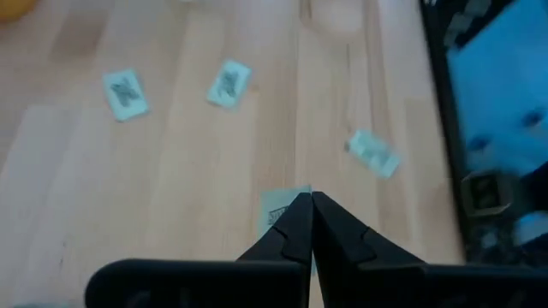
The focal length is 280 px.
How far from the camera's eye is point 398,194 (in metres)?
0.316

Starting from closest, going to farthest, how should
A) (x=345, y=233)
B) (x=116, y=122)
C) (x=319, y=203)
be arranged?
(x=345, y=233) < (x=319, y=203) < (x=116, y=122)

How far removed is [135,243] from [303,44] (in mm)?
305

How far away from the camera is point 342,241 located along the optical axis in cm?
6.6

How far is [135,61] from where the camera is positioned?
0.321 m

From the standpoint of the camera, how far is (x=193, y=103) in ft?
1.031

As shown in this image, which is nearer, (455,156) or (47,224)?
(47,224)

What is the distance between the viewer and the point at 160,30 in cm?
34.0

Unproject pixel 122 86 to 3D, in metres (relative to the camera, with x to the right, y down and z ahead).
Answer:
(-0.172, -0.078, 0.307)

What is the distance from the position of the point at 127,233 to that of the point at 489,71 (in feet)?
6.567

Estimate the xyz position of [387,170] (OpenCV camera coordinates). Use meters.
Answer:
(0.130, 0.016, 0.324)

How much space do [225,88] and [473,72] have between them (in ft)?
5.784

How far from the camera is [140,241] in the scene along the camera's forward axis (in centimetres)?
25.8

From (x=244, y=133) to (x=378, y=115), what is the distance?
0.170 metres

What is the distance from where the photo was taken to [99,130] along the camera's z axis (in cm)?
28.7

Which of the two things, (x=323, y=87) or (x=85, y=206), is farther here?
(x=323, y=87)

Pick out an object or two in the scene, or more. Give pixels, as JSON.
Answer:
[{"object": "packet", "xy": [276, 208]}]

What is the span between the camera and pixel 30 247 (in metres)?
0.243
